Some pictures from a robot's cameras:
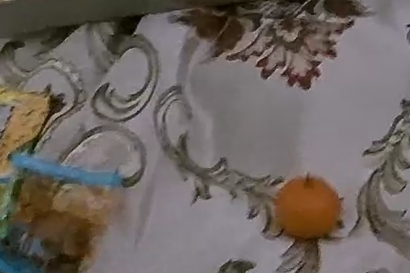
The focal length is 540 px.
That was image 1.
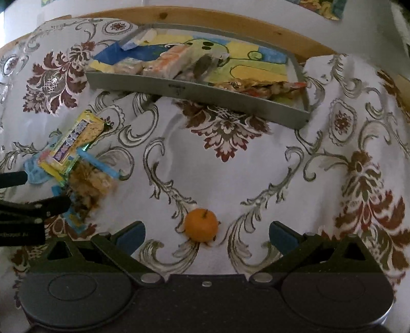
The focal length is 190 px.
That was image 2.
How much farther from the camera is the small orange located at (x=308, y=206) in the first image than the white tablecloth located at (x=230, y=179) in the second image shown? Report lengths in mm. 66 mm
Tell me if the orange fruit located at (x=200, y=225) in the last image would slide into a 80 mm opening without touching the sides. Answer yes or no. yes
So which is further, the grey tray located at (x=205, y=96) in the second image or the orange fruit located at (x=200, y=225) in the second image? the grey tray
